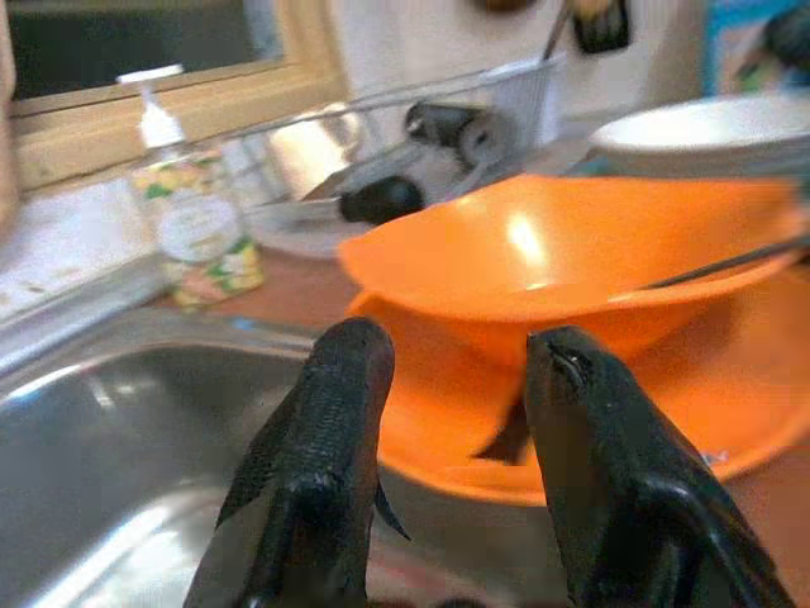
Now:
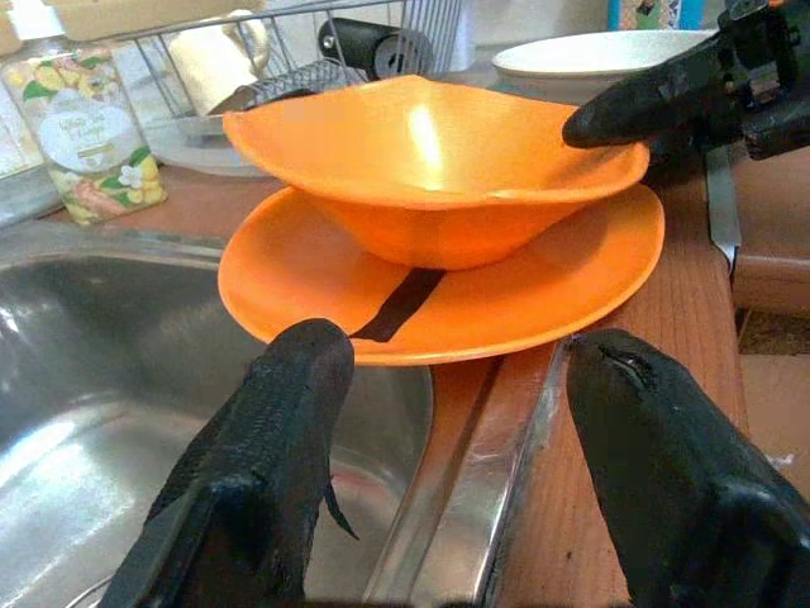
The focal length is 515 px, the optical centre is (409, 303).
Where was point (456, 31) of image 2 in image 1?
[541, 105]
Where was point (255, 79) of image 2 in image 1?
[346, 164]
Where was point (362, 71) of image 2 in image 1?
[449, 149]
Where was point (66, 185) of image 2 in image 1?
[177, 275]
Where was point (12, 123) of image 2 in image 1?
[132, 218]
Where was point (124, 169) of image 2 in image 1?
[228, 257]
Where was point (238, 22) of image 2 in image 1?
[333, 116]
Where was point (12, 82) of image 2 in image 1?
[137, 186]
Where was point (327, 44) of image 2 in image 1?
[414, 126]
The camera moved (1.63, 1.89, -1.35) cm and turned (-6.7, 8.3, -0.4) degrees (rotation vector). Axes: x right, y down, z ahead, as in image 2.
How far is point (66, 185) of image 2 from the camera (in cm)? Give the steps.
Match in image 1: (177, 275)
Lens distortion: small
With the camera's turn undone = (177, 275) rotated by (6.7, -8.3, 0.4) degrees = (76, 207)
Shift in y = 207 - 185 = 22 px
Pixels from centre = 207 - 303 = -96 px
Depth = (focal length * move down - pixels from centre * move ahead) / shift = (515 * 1.89 - (-96) * (-1.35)) / 22 = (973.35 - 129.6) / 22 = 843.75 / 22 = 38.4 cm
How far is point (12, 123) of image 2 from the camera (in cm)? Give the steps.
Match in image 1: (132, 218)
Lens distortion: small
With the camera's turn undone = (132, 218) rotated by (6.7, -8.3, 0.4) degrees = (18, 140)
Shift in y = 140 - 123 = 17 px
Pixels from centre = 140 - 303 = -163 px
Depth = (focal length * move down - pixels from centre * move ahead) / shift = (515 * 1.89 - (-163) * (-1.35)) / 17 = (973.35 - 220.05) / 17 = 753.3 / 17 = 44.3 cm
